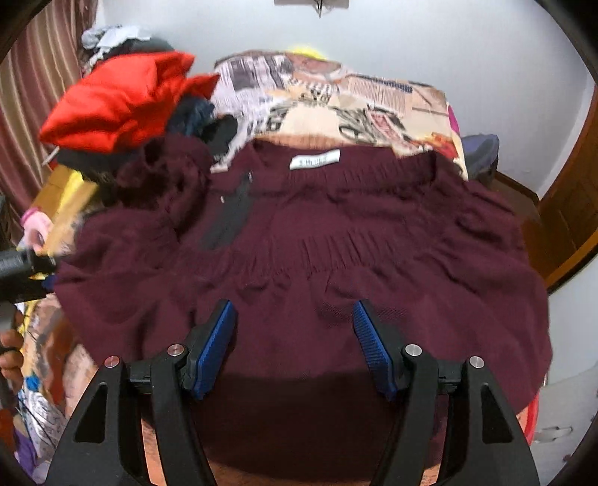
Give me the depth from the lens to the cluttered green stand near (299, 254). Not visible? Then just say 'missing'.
missing
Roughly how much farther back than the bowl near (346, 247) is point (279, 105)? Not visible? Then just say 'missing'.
missing
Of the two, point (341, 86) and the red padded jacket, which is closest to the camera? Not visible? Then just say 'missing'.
The red padded jacket.
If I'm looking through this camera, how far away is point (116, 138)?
~200 mm.
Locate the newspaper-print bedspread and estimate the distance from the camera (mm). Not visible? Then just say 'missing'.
(336, 93), 490 mm
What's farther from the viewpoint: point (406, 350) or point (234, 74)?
Point (234, 74).
